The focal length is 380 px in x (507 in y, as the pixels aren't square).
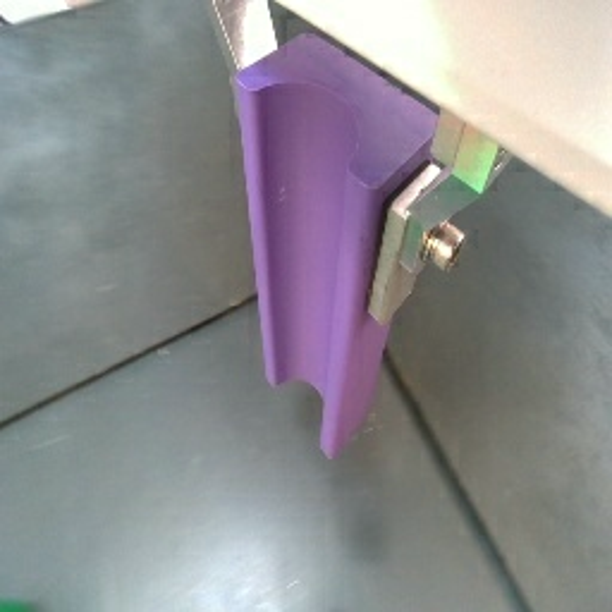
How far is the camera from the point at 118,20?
291 mm

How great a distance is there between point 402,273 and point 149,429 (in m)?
0.25

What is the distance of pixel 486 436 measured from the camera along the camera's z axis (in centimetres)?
26.5

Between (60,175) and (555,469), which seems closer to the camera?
(555,469)

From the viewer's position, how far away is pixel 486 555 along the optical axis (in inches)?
10.29

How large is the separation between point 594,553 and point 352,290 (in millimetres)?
213

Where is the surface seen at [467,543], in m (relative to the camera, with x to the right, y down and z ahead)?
(0.120, 0.126, 0.265)

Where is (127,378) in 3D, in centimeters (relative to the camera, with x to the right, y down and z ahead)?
(-15.0, 4.6, 32.8)

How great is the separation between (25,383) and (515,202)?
0.40 metres

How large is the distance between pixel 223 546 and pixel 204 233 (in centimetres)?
19.2

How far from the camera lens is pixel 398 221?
10.9 cm

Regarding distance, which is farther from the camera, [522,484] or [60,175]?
[60,175]

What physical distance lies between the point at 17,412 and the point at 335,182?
0.31 m

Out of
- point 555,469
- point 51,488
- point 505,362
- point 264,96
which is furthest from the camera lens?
point 51,488

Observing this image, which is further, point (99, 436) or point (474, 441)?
point (99, 436)

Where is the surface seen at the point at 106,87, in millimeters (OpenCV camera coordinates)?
(-153, -132, 294)

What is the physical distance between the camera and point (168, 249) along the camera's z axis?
32.5 centimetres

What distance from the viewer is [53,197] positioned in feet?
0.96

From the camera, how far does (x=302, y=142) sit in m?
0.14

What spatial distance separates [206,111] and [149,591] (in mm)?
282

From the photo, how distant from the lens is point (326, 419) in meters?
0.20

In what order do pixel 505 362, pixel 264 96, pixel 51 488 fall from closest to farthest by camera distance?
1. pixel 264 96
2. pixel 505 362
3. pixel 51 488

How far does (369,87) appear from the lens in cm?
12.8
